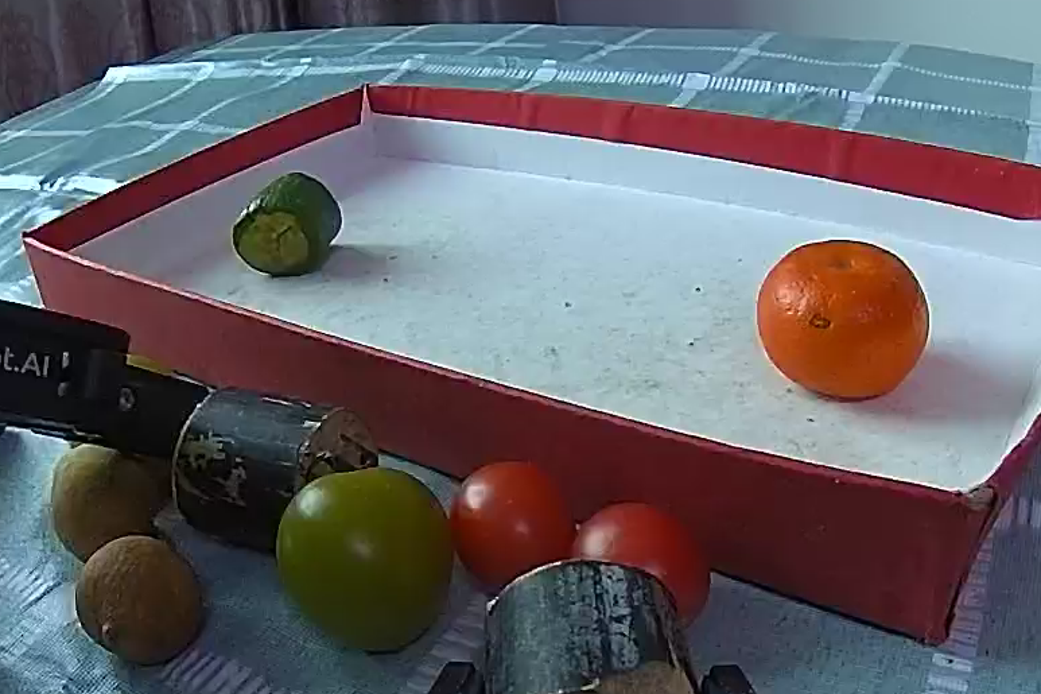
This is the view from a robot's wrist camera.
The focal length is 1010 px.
Sorting detections by x descending, would the red box lid come after or before an object sitting exactly at the image centre? Format: JSON -> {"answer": "before"}
Would cropping away the right half of the photo leave the red box lid in it? Format: JSON -> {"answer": "no"}
A tight bounding box around the green tomato at x=364, y=557 must grow to also include the orange at x=842, y=321. Which side edge has to be pushed outward, the right or left one? Format: JSON -> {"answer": "right"}
If a sheet slid horizontally across the camera's lens and covered the orange at x=842, y=321 before the green tomato at x=364, y=557, which side did it come in from, left or right? Format: JSON -> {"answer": "right"}
After applying np.flipud to the image, which would appear lower, the red box lid or the orange at x=842, y=321? Format: JSON -> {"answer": "the orange"}
Suppose the picture is drawn on a screen starting at its bottom row. Which shows up first, the red box lid or the orange at x=842, y=321? Format: JSON -> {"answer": "the red box lid"}
